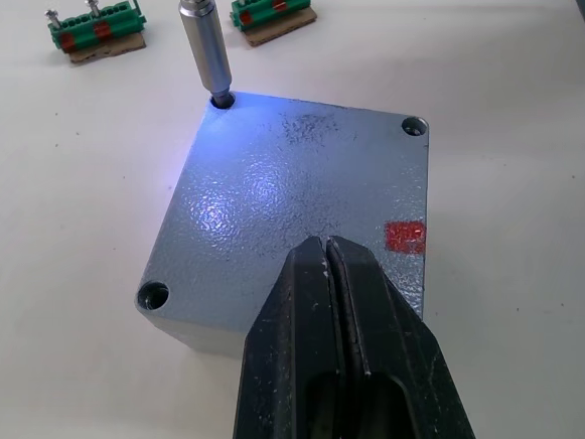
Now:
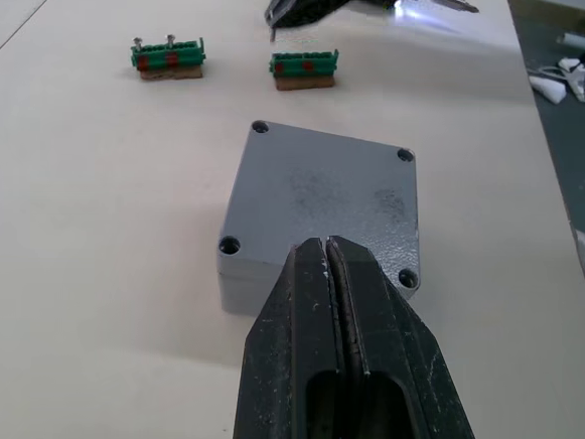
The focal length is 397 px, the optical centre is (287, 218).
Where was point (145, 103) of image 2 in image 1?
[80, 93]
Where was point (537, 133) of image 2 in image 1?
[581, 39]
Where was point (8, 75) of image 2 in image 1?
out of view
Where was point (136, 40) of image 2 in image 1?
[50, 14]
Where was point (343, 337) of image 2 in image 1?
on the gripper
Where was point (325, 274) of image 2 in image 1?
on the gripper
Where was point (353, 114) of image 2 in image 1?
[341, 58]
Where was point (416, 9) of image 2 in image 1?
out of view
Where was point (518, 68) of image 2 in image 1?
out of view
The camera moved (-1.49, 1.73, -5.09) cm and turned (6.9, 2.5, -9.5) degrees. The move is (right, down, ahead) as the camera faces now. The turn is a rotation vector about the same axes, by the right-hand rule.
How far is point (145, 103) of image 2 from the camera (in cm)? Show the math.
In image 1: (80, 93)
Lens distortion: small
Without the rotation = (80, 93) rotated by (-6.9, -2.5, 9.5) degrees = (85, 108)
Disparity in x = 85 − 145 = -60 px
Pixels from centre = 85 − 287 = -202 px
Depth = (focal length × move right − pixels from centre × move ahead) ÷ disparity = (397 × (-1.49) − (-202) × (-5.09)) ÷ (-60) = (-591.53 − 1028.18) ÷ (-60) = -1619.71 ÷ (-60) = 27.0 cm
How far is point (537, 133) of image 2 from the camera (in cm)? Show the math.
In image 1: (581, 39)
Lens distortion: small
Without the rotation = (581, 39) rotated by (-6.9, -2.5, 9.5) degrees = (565, 143)
Disparity in x = 565 − 537 = 28 px
Pixels from centre = 565 − 287 = 278 px
Depth = (focal length × move right − pixels from centre × move ahead) ÷ disparity = (397 × (-1.49) − 278 × (-5.09)) ÷ 28 = (-591.53 − (-1415.02)) ÷ 28 = 823.49 ÷ 28 = 29.4 cm
